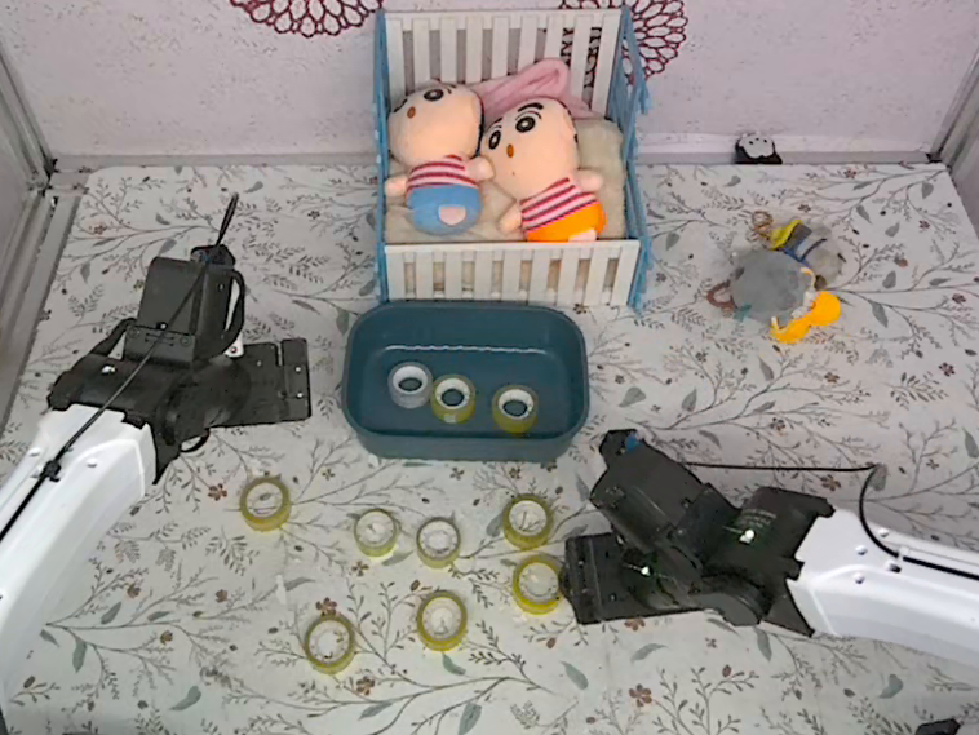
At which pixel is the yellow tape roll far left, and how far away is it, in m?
(265, 503), 0.945 m
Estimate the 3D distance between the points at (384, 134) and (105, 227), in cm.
37.8
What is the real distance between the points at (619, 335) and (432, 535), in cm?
31.7
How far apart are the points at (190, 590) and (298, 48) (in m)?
0.62
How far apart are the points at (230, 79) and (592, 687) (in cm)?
79.5
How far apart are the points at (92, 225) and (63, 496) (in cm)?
71.3
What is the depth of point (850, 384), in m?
1.03
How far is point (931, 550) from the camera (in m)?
0.54
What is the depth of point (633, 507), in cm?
66.9
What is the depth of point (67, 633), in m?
0.86
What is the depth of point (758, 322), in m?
1.07
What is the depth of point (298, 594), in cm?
89.0
